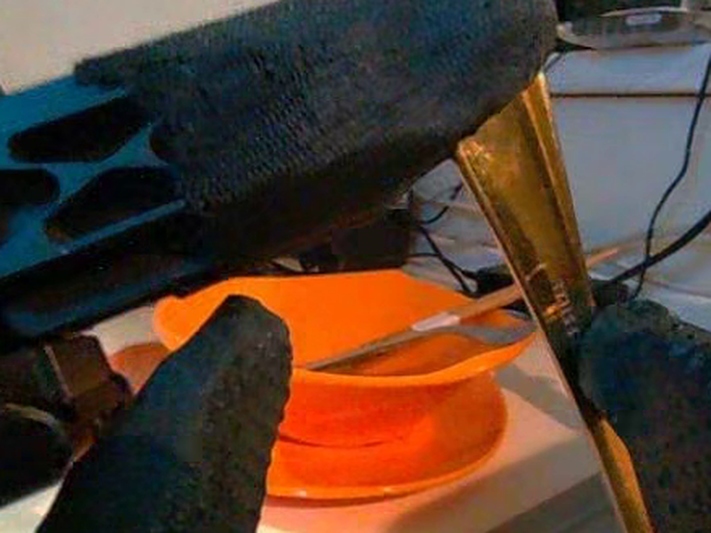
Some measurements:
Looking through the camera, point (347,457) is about 32.0 centimeters away.
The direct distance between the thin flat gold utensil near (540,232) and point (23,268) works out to 7.4 centimeters.
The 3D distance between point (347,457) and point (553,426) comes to 12.9 centimeters.
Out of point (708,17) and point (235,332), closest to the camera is point (235,332).
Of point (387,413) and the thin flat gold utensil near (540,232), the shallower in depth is the thin flat gold utensil near (540,232).
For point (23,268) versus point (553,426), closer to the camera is point (23,268).
